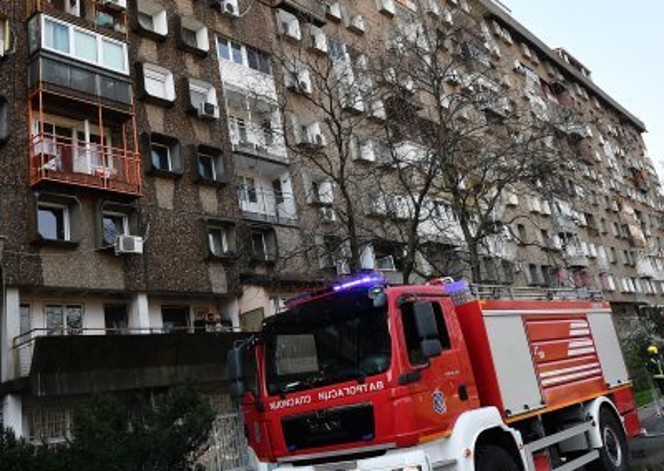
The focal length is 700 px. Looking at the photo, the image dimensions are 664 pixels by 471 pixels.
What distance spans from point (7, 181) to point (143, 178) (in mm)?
4468

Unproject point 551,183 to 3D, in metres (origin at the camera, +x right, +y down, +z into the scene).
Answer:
(8.51, -2.10, 27.34)

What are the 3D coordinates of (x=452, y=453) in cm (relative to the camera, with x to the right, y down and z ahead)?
(128, 229, 788)

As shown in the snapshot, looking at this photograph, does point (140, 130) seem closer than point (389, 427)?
No

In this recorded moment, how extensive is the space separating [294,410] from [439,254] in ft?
64.7

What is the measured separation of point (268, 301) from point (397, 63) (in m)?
8.98

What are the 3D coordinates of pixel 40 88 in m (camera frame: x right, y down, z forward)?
(-7.99, -4.03, 18.61)

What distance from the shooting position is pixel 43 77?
1874cm

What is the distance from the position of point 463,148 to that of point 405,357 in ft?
54.4

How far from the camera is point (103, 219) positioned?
19.8 metres

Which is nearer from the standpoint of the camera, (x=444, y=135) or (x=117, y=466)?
(x=117, y=466)

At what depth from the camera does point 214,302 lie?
22741 millimetres

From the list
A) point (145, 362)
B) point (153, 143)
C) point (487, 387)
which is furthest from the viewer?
point (153, 143)

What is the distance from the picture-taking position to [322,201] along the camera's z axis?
89.9ft

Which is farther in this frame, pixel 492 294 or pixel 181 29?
pixel 181 29

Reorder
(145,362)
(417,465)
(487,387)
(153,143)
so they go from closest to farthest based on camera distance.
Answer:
1. (417,465)
2. (487,387)
3. (145,362)
4. (153,143)

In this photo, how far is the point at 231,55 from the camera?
27.1 meters

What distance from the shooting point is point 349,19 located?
35323 mm

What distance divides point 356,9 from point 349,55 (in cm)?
870

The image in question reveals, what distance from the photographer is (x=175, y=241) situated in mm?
21444

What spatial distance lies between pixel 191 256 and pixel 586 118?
51.3m

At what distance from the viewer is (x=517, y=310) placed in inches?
400

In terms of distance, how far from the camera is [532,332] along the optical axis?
1036 cm
